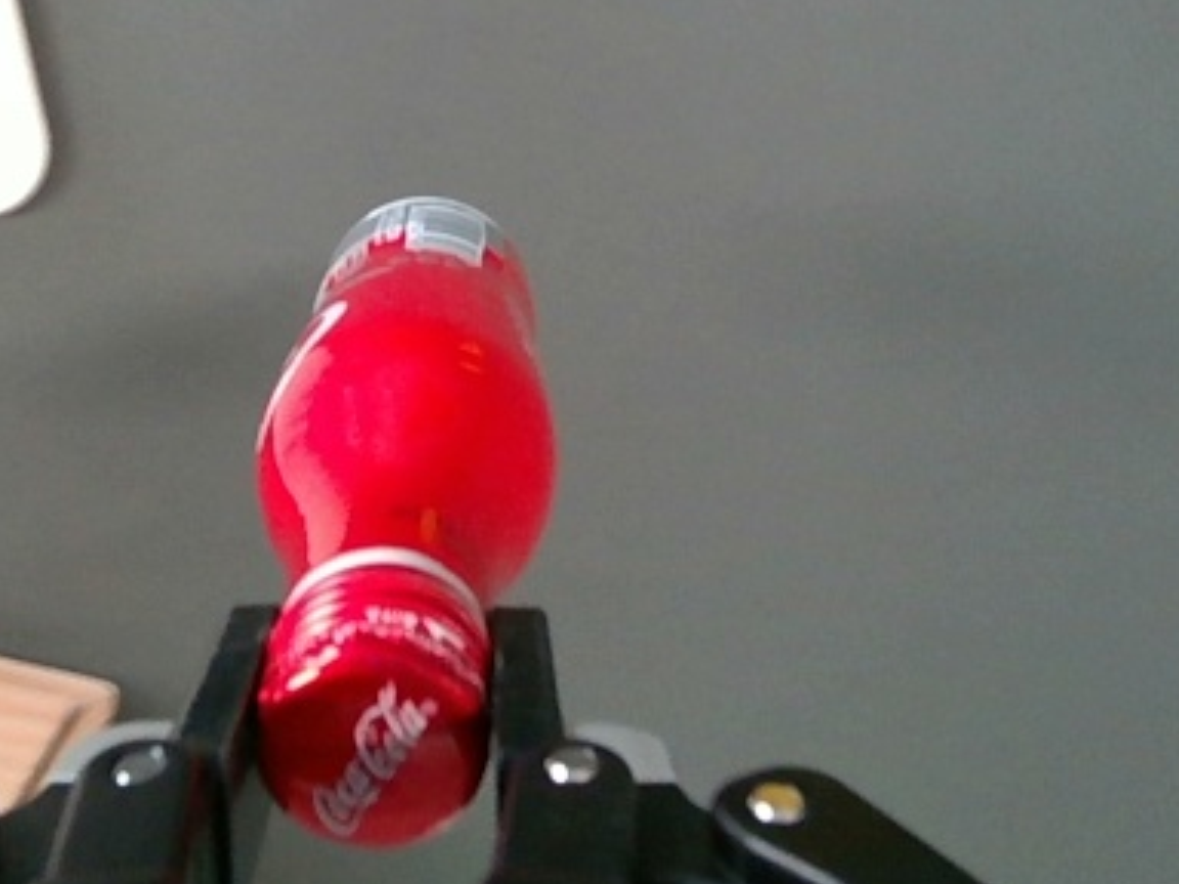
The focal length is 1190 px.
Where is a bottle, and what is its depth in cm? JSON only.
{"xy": [406, 428], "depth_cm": 17.1}
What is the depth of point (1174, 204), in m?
0.522
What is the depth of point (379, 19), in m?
0.506
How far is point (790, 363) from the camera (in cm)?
54.3
